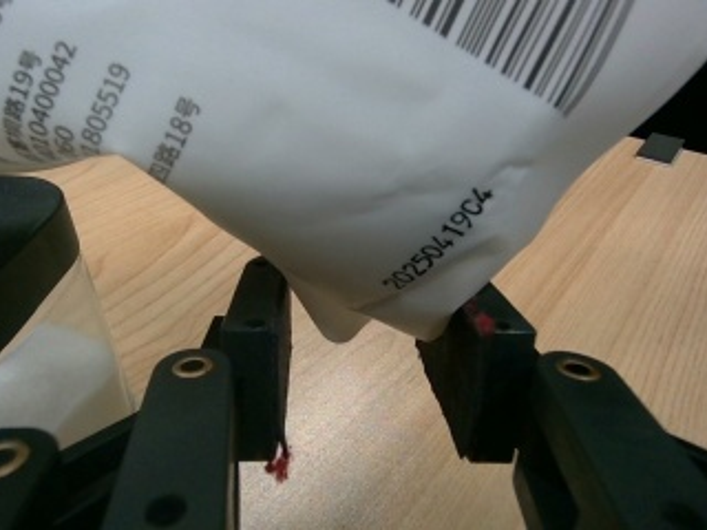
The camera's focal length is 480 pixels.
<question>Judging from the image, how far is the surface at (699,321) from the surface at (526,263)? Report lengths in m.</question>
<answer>Roughly 0.069 m</answer>
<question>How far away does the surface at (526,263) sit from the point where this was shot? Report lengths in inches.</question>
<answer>Roughly 9.1 in</answer>
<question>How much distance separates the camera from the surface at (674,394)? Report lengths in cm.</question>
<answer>Roughly 17.6 cm</answer>
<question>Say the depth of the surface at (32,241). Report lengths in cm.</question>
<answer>Roughly 9.2 cm</answer>
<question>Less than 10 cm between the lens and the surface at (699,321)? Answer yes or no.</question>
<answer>No</answer>
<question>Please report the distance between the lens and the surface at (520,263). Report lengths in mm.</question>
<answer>Roughly 232 mm</answer>
